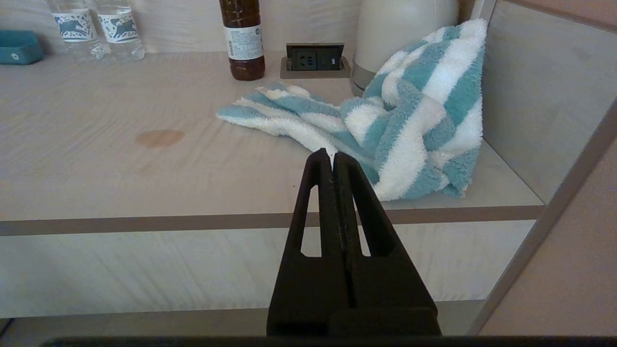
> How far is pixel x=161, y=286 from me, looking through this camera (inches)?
14.0
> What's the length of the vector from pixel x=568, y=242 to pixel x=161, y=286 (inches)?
17.3
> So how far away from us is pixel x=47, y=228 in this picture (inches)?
11.6
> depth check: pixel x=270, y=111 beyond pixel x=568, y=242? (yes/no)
yes
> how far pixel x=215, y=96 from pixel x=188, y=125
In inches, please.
4.0
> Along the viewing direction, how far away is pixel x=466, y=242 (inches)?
13.1
